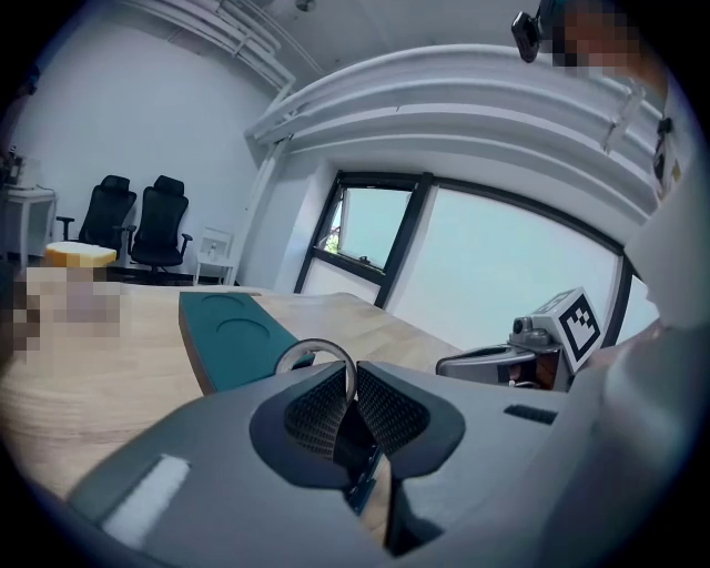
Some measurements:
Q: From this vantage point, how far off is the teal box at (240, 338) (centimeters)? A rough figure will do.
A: About 21 centimeters.
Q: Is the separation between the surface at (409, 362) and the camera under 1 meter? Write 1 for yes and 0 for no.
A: 1
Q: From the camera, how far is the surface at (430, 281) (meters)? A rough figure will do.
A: About 1.17 meters.
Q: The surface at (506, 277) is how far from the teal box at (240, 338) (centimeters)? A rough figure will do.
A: About 137 centimeters.
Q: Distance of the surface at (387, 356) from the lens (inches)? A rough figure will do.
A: About 18 inches.
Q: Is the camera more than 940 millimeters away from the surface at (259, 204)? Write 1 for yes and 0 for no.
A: 1
